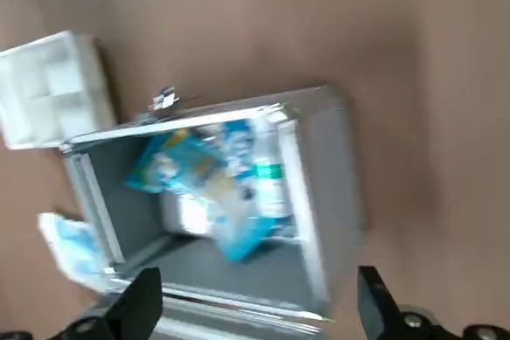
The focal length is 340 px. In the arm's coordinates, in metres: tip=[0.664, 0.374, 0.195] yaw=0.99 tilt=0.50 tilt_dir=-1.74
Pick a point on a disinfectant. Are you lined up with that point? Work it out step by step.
Disinfectant: pixel (270, 183)
Where the gripper would land: (322, 200)
Error right in the image ~ -0.068 m
Error up in the image ~ -0.021 m, after correcting for the viewing angle (in raw pixels, the point is above the landing spot)
Image right, in the arm's axes = (cos(yaw), sin(yaw)) = (cos(0.99), sin(0.99)) = (0.549, 0.836)
Image up, in the arm's axes = (-sin(yaw), cos(yaw)) = (-0.836, 0.549)
Move = error right * image right + error up * image up = -0.068 * (0.549, 0.836) + (-0.021) * (-0.836, 0.549) = (-0.020, -0.068) m
Goal = tip + move = (0.664, 0.374) + (-0.020, -0.068) = (0.644, 0.306) m
Distance to move = sqrt((-0.020)**2 + (-0.068)**2) = 0.071 m
Lined up (within 0.02 m)? 0.071 >= 0.02, so no
